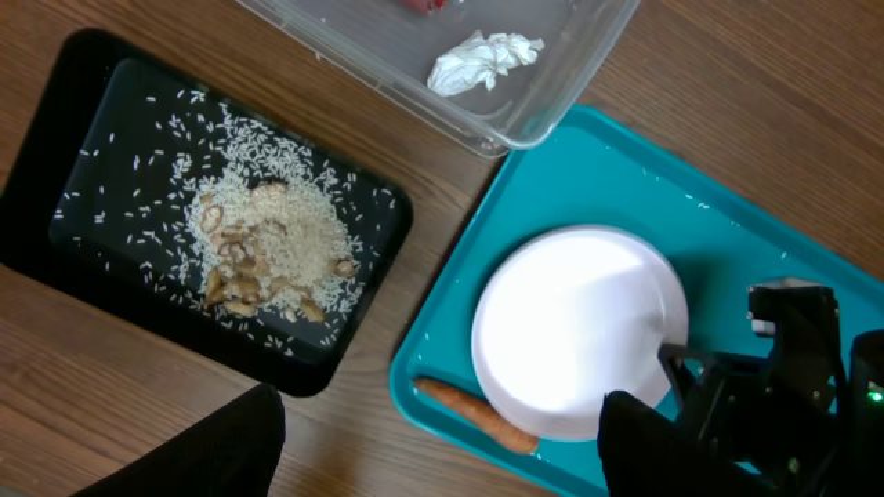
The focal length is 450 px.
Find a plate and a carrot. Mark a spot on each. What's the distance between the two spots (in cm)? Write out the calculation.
Plate: at (582, 309), depth ≈ 38.2 cm
Carrot: at (477, 412), depth ≈ 38.3 cm
Difference in the image plane ≈ 12.5 cm
Depth difference = 38.3 − 38.2 = 0.1 cm
Total distance = √(difference in the image plane² + depth difference²) = √(12.5² + 0.1²) = 12.5 cm
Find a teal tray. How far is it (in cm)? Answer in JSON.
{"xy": [597, 178], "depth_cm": 37.4}
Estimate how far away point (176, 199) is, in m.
0.36
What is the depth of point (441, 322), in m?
0.39
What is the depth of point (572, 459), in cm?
41.5
